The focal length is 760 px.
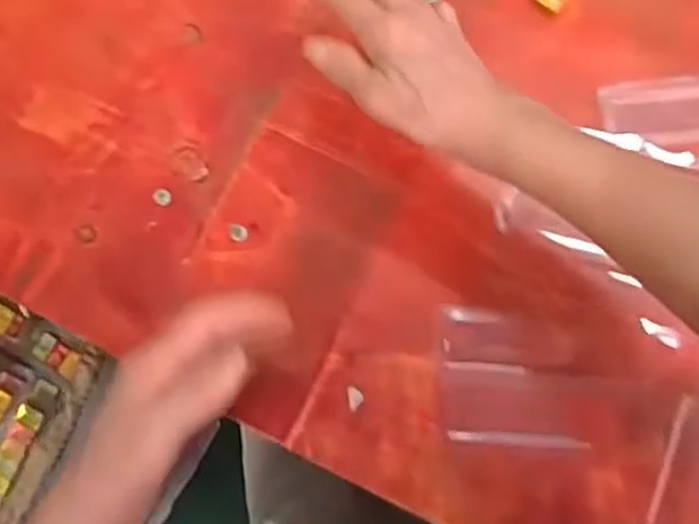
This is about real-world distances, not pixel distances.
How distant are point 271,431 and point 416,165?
0.650 ft

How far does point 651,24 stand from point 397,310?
0.900ft

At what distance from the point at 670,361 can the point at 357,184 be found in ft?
0.751

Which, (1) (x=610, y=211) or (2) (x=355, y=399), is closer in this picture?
(1) (x=610, y=211)

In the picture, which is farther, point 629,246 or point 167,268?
point 167,268

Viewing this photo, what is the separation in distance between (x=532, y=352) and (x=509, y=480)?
8.2cm

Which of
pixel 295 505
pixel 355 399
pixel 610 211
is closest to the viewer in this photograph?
pixel 610 211

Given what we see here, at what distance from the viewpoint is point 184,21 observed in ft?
1.726

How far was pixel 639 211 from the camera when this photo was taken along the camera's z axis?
0.370 metres

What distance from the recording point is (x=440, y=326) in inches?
19.50

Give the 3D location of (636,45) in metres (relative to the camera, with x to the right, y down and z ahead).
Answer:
(0.203, -0.155, 0.535)

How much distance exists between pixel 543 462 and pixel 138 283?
0.284 meters

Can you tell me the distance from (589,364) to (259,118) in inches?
10.63

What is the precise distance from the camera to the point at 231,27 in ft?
1.725

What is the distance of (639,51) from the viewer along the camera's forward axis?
0.536m

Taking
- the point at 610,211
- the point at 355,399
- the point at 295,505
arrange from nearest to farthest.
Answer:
1. the point at 610,211
2. the point at 355,399
3. the point at 295,505

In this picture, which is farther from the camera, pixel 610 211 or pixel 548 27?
pixel 548 27

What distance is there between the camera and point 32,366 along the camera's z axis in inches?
30.67

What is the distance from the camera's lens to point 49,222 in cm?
50.6

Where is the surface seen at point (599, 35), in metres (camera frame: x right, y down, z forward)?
(0.176, -0.162, 0.531)

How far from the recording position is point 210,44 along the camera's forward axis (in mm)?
524

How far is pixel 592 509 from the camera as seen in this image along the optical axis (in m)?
0.484

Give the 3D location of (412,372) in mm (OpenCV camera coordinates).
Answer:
(39, 68, 492)
